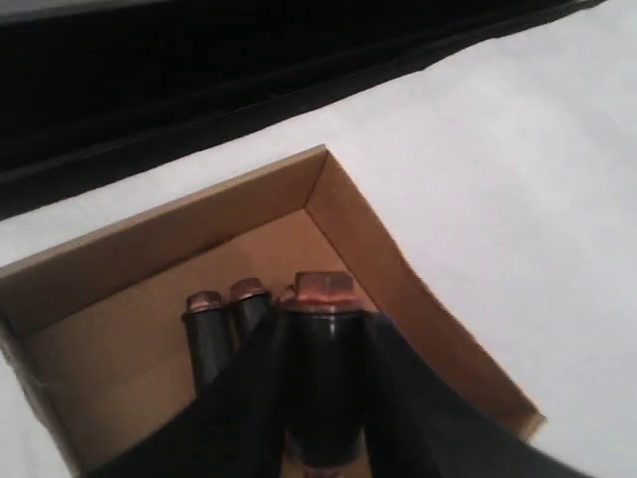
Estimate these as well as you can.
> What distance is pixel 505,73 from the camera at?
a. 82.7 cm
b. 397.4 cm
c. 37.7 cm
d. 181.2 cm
c. 37.7 cm
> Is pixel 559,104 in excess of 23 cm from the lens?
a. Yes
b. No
a. Yes
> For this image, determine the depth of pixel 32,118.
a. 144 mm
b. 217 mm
b. 217 mm
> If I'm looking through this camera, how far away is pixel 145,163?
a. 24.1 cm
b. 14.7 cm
a. 24.1 cm
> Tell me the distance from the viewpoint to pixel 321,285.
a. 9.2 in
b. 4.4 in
b. 4.4 in
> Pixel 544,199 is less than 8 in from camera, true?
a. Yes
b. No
b. No
